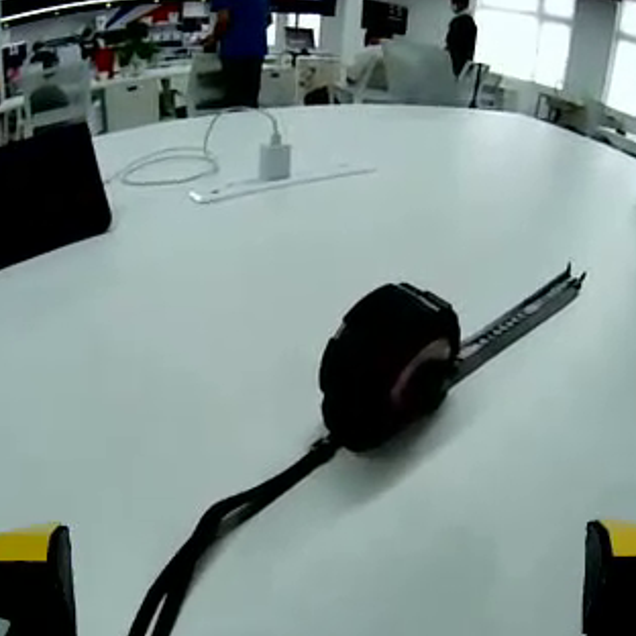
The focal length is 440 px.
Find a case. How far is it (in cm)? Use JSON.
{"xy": [388, 363], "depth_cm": 21.3}
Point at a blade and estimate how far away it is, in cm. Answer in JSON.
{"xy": [520, 319], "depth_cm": 35.6}
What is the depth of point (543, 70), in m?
4.534
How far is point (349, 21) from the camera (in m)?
5.402
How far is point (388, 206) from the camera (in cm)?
56.1
